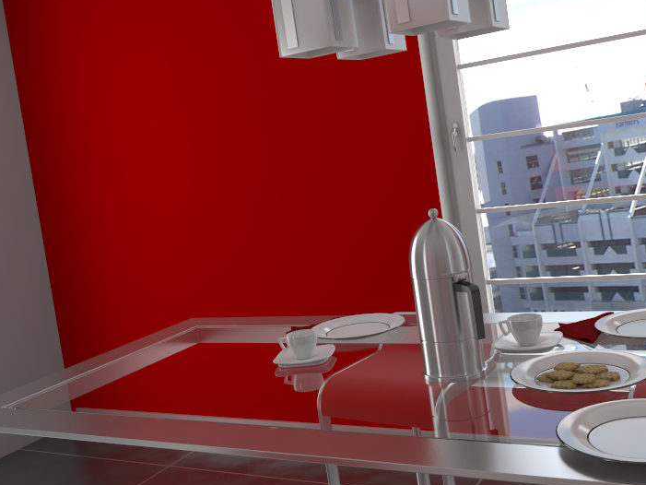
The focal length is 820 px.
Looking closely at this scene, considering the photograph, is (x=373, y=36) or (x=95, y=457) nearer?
(x=373, y=36)

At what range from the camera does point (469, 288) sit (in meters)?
1.32

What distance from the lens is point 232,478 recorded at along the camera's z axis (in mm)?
3724

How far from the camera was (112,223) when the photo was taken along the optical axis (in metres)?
4.45

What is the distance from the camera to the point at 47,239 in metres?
4.73

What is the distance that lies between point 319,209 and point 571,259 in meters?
1.13

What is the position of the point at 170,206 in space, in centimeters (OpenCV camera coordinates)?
(-80, -19, 422)

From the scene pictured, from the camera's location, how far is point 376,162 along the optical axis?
359 centimetres

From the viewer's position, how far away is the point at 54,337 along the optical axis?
4.79 metres

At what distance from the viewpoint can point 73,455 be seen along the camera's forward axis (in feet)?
14.1

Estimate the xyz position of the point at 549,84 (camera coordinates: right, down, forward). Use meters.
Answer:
(0.91, -0.64, 3.29)

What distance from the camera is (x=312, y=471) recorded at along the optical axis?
3.67m

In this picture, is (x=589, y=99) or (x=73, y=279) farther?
(x=73, y=279)

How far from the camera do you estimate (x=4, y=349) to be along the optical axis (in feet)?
14.7

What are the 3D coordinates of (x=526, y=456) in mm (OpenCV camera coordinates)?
(253, 266, 1044)

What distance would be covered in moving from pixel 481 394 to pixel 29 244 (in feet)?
12.8

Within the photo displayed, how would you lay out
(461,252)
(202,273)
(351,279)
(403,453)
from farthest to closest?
(202,273) → (351,279) → (461,252) → (403,453)

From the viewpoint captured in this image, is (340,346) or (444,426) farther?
(340,346)

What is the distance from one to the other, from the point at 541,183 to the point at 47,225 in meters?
2.84

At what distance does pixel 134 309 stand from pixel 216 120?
120 cm

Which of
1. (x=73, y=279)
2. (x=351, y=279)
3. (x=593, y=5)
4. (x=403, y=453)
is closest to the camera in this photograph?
(x=403, y=453)

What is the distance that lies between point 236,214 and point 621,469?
3.17 meters

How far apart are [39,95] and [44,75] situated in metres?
0.13
